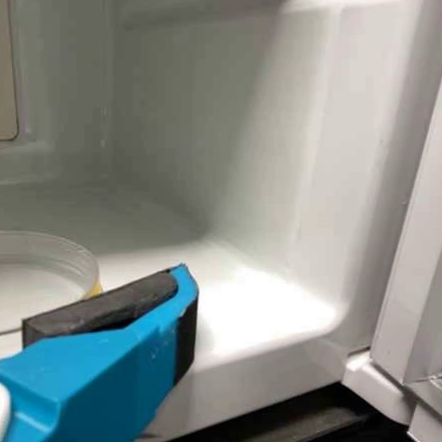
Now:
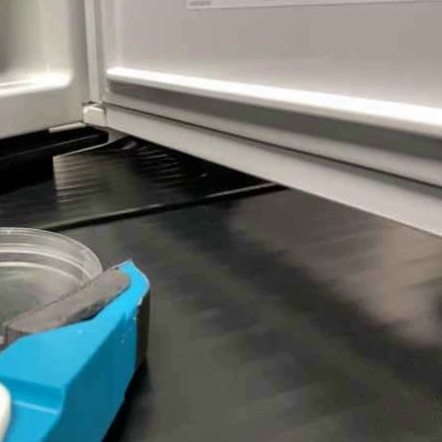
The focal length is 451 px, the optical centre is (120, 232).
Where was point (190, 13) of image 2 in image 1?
out of view
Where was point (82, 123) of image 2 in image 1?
[339, 382]
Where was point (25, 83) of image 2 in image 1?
[250, 317]
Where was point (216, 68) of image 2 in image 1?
out of view
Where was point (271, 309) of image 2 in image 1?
out of view
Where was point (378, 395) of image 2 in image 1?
out of view
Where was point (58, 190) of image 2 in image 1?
out of view
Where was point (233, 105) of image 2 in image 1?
out of view
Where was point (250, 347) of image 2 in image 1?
out of view
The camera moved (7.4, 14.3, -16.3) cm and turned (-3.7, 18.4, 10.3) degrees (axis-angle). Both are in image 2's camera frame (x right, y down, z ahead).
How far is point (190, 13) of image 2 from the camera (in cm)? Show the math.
Same point in image 1: out of view, so can't triangulate
Depth by eye ≈ 25.7 cm
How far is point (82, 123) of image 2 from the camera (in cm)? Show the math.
Same point in image 1: (339, 382)
Lens distortion: small
With the camera's turn undone = (339, 382) rotated by (3.7, -18.4, -10.3) degrees = (195, 313)
Parallax in y = 313 - 123 = 190 px
Pixels from centre = 313 - 232 = 81 px
Depth = (focal length · move down - pixels from centre · move ahead) / parallax = (451 · 14.3 - 81 · (-16.3)) / 190 = (6449.3 - (-1320.3)) / 190 = 7769.6 / 190 = 40.9 cm
